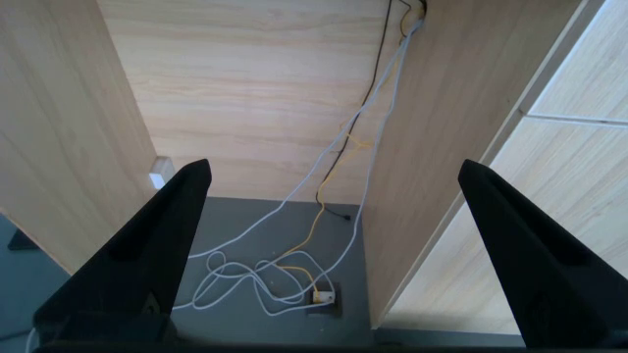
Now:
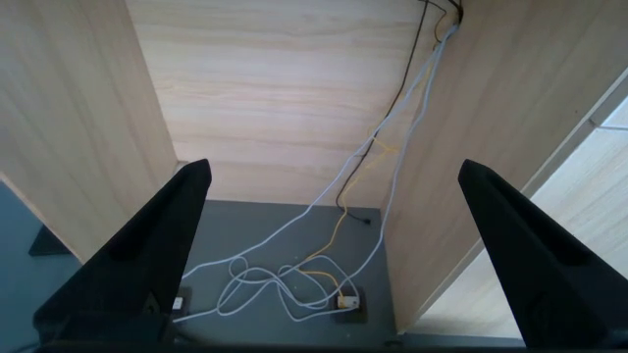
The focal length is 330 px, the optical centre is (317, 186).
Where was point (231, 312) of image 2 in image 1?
[206, 305]
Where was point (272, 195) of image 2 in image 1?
[252, 191]
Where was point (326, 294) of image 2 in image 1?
[301, 289]
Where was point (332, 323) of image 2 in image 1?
[306, 317]
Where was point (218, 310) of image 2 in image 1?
[193, 304]
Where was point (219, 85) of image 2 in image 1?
[192, 81]
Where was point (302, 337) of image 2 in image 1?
[276, 331]
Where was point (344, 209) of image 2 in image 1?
[322, 205]
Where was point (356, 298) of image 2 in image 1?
[332, 293]
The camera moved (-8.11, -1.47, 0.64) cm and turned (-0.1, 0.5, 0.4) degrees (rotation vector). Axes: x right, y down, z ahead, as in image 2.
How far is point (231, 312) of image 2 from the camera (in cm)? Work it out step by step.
In image 1: (206, 305)
Lens distortion: small
With the camera's turn undone = (206, 305) rotated by (0.1, -0.5, -0.4) degrees = (204, 305)
Parallax in x = 204 - 231 = -27 px
Pixels from centre = 204 - 317 = -113 px
Depth = (focal length * move right - pixels from centre * move ahead) / parallax = (330 * (-8.11) - (-113) * 0.64) / (-27) = (-2676.3 - (-72.32)) / (-27) = -2603.98 / (-27) = 96.4 cm
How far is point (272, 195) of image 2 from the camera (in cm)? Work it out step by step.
In image 1: (252, 191)
Lens distortion: small
With the camera's turn undone = (252, 191) rotated by (0.1, -0.5, -0.4) degrees = (249, 191)
Parallax in x = 249 - 272 = -23 px
Pixels from centre = 249 - 317 = -68 px
Depth = (focal length * move right - pixels from centre * move ahead) / parallax = (330 * (-8.11) - (-68) * 0.64) / (-23) = (-2676.3 - (-43.52)) / (-23) = -2632.78 / (-23) = 114.5 cm
